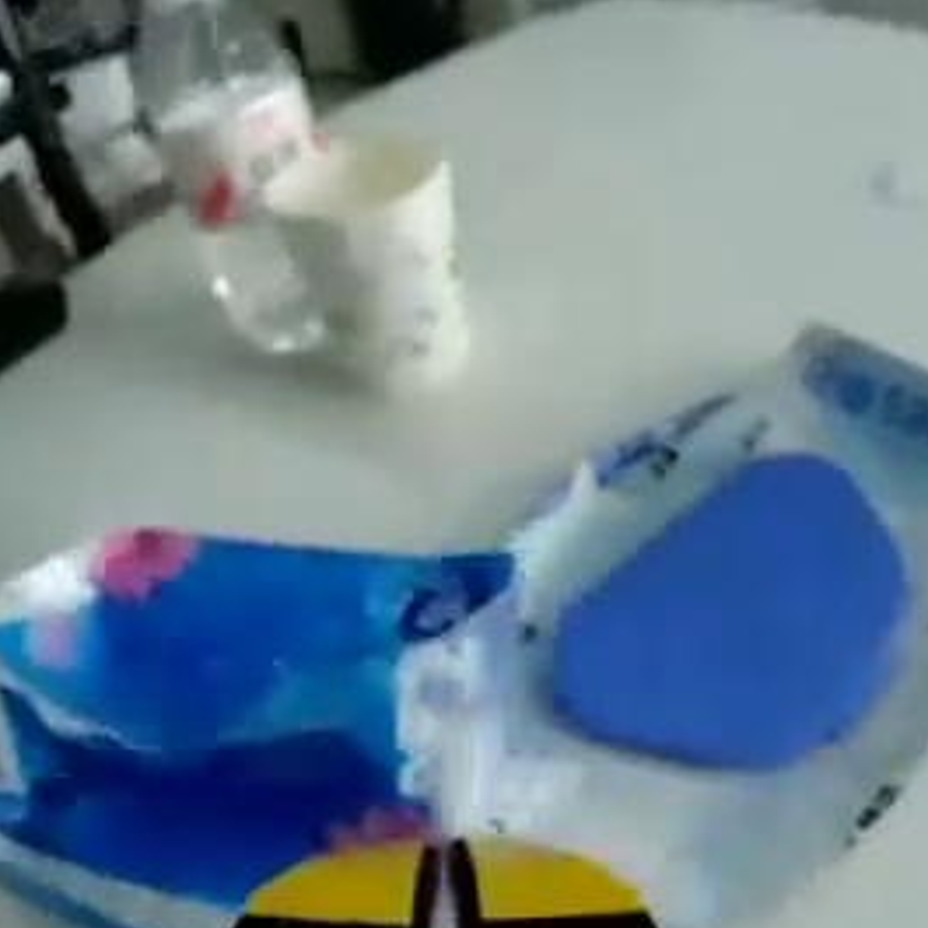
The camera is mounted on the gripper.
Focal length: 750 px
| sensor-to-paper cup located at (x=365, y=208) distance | 23.2 centimeters |
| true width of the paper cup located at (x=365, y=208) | 5.2 centimeters |
